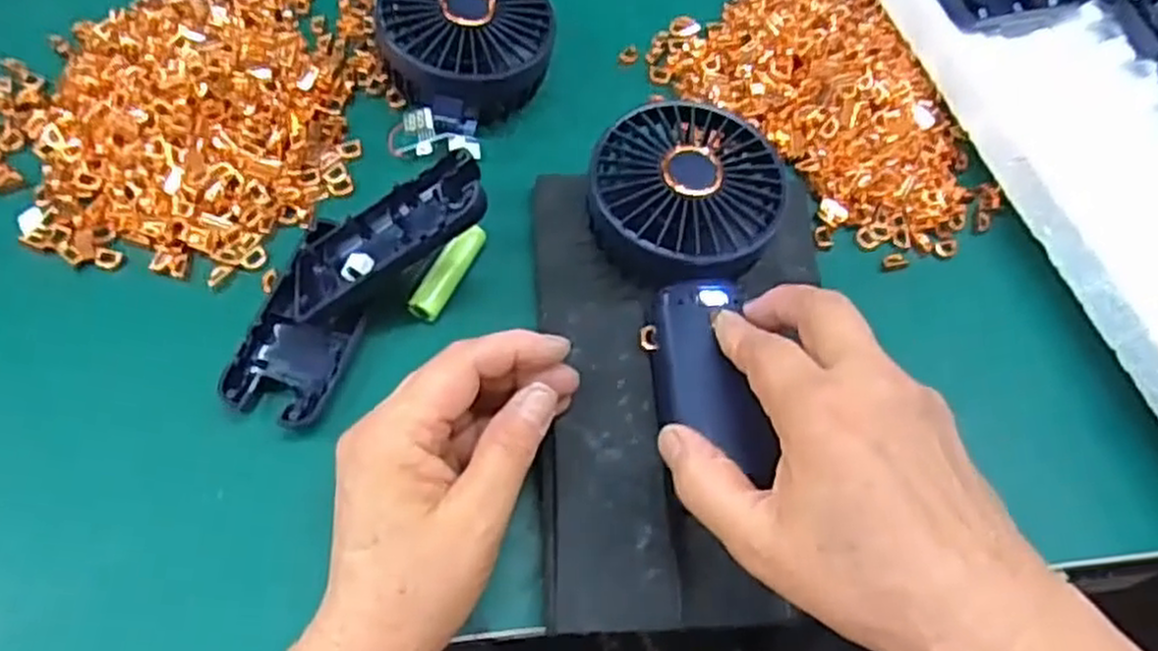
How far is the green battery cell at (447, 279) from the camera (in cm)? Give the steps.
Opposite edges: (477, 224), (417, 317)
Real span ≈ 5.1 cm
Apparent span = √((477 − 417)² + (317 − 224)²) = 111 px
Focal length ≈ 790 px
Distance from the camera = focal length × real span ÷ apparent span = 790 × 5.1 ÷ 111 = 36.3 cm
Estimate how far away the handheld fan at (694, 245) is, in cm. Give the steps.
Opposite edges: (656, 102), (764, 488)
Real span ≈ 17.3 cm
Apparent span = √((764 − 656)² + (488 − 102)²) = 401 px
Distance from the camera = focal length × real span ÷ apparent span = 790 × 17.3 ÷ 401 = 34.1 cm
